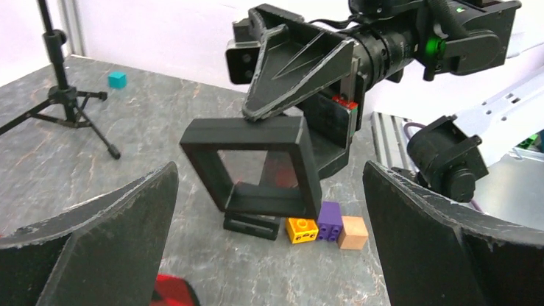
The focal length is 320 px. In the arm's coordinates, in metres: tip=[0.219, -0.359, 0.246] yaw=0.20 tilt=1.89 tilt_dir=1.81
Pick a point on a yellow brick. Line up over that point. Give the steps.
Yellow brick: pixel (301, 228)
Going straight down, the gripper lands: below the picture
Error right in the picture ≈ 0.060 m
Error up in the picture ≈ 0.152 m
Picture right, in the arm's axes = (cos(yaw), sin(yaw)) = (cos(0.20), sin(0.20)) = (0.980, 0.199)
Picture up, in the arm's axes = (-sin(yaw), cos(yaw)) = (-0.199, 0.980)
Move = error right × picture right + error up × picture up = 0.060 × (0.980, 0.199) + 0.152 × (-0.199, 0.980) = (0.029, 0.161) m
New position = tip + move = (0.219, -0.359) + (0.029, 0.161) = (0.248, -0.198) m
Length of the move = √(0.029² + 0.161²) = 0.164 m
Lined up to begin with (within 0.02 m)? 0.164 ≥ 0.02, so no
